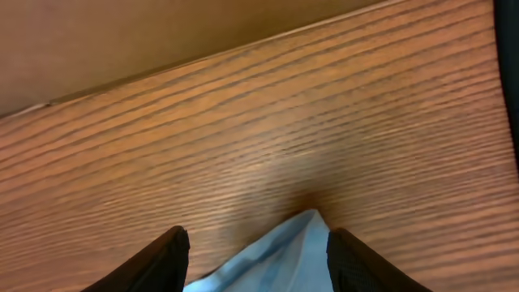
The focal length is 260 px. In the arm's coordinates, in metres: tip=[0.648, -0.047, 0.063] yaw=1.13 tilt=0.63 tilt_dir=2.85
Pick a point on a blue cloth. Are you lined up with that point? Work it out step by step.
Blue cloth: at (280, 264)
Going straight down, the gripper lands at: (269, 223)
Offset right in the image: about 0.006 m
Offset up in the image: about -0.024 m
Image right, in the arm's axes = (cos(yaw), sin(yaw)) = (cos(1.13), sin(1.13)) = (0.427, 0.904)
Image up, in the arm's axes = (-sin(yaw), cos(yaw)) = (-0.904, 0.427)
Move = offset right * image right + offset up * image up = 0.006 * (0.427, 0.904) + (-0.024) * (-0.904, 0.427) = (0.024, -0.005) m
Goal = tip + move = (0.648, -0.047) + (0.024, -0.005) = (0.672, -0.052) m
Length of the move = sqrt(0.024^2 + (-0.005)^2) = 0.025 m
Lined up (within 0.02 m)? 0.025 >= 0.02, so no
